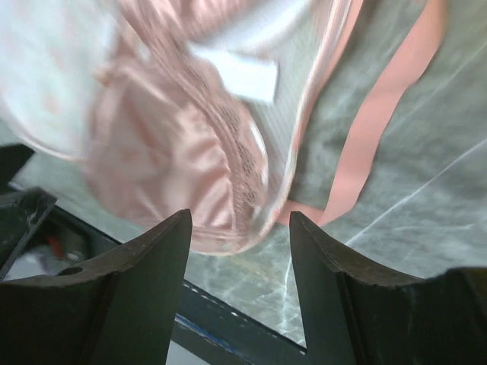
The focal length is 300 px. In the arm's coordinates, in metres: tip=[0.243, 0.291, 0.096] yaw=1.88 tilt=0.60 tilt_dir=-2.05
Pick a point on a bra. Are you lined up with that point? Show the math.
Bra: pixel (170, 171)
Spot straight below the gripper: (287, 166)
Gap right in the picture: about -0.083 m
Gap up in the picture: about -0.011 m
Picture right, in the arm's axes = (cos(yaw), sin(yaw)) = (cos(1.88), sin(1.88)) = (-0.304, 0.953)
Picture up, in the arm's axes = (-sin(yaw), cos(yaw)) = (-0.953, -0.304)
Move = gap right * picture right + gap up * picture up = -0.083 * (-0.304, 0.953) + (-0.011) * (-0.953, -0.304) = (0.036, -0.076) m
Target = tip + move = (0.243, 0.291) + (0.036, -0.076) = (0.279, 0.215) m
Length of the move = sqrt(0.036^2 + (-0.076)^2) = 0.084 m
Lined up (within 0.02 m)? 0.084 >= 0.02, so no
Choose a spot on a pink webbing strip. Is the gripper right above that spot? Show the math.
Pink webbing strip: pixel (409, 62)
Spot straight below the gripper: (287, 166)
Gap right in the picture: about 0.062 m
Gap up in the picture: about 0.068 m
Picture right, in the arm's axes = (cos(yaw), sin(yaw)) = (cos(1.88), sin(1.88)) = (-0.304, 0.953)
Picture up, in the arm's axes = (-sin(yaw), cos(yaw)) = (-0.953, -0.304)
Move = gap right * picture right + gap up * picture up = 0.062 * (-0.304, 0.953) + 0.068 * (-0.953, -0.304) = (-0.084, 0.038) m
Target = tip + move = (0.243, 0.291) + (-0.084, 0.038) = (0.159, 0.329) m
Length of the move = sqrt((-0.084)^2 + 0.038^2) = 0.092 m
Lined up (within 0.02 m)? 0.092 >= 0.02, so no
